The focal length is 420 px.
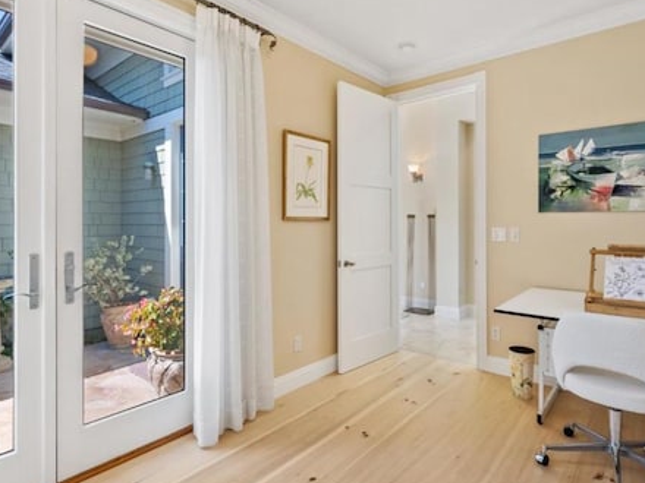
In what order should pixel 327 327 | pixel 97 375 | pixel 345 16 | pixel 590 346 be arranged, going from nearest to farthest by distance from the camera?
pixel 590 346, pixel 97 375, pixel 345 16, pixel 327 327

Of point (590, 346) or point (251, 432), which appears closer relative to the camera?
point (590, 346)

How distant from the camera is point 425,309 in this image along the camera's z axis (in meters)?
5.64

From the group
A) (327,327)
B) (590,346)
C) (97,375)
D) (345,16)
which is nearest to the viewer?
(590,346)

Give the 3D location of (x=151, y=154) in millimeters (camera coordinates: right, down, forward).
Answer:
(-961, -503, 2440)

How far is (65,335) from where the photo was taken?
2096mm

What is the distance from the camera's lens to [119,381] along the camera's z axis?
2.35 meters

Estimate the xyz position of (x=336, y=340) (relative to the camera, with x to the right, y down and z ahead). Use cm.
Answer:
(13, 82, 351)

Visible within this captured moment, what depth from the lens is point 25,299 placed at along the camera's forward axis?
1983 mm

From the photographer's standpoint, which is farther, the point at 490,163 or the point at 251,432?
the point at 490,163

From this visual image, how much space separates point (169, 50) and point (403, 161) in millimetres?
4012

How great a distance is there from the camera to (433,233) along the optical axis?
5663mm

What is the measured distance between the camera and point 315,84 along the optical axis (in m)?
3.24

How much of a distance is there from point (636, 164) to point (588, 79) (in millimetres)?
697

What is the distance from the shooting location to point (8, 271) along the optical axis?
77.2 inches

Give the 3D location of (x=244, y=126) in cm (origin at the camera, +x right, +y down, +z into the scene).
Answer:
(-47, -71, 258)

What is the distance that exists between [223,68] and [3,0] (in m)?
0.99

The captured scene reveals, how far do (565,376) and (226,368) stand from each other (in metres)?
1.87

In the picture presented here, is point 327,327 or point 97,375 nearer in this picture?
point 97,375

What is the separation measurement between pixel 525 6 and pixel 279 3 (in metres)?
1.66

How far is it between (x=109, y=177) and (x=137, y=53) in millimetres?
706

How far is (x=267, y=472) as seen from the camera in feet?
7.16

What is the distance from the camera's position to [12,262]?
1959 mm
